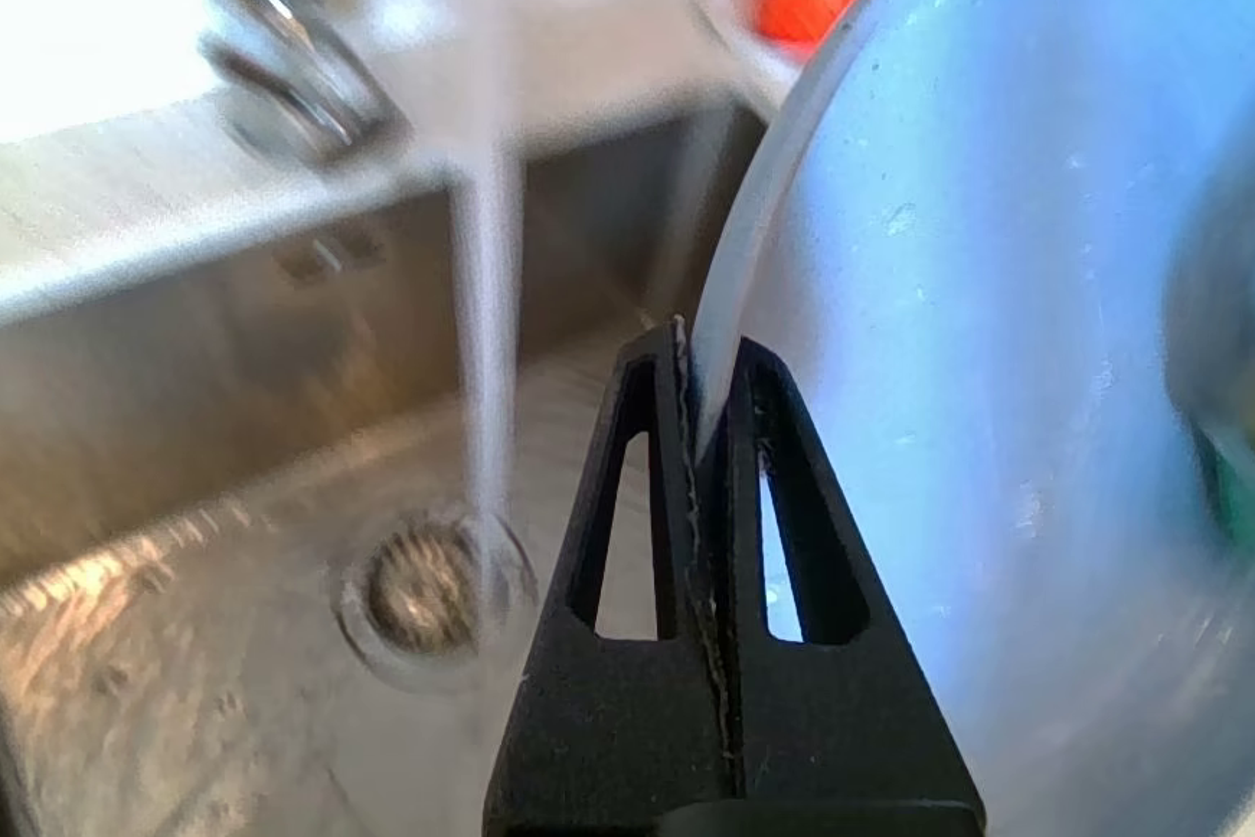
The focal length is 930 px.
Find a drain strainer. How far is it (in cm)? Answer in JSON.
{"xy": [437, 587], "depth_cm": 56.7}
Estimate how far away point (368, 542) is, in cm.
57.5
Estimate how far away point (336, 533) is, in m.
0.57
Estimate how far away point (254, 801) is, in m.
0.48
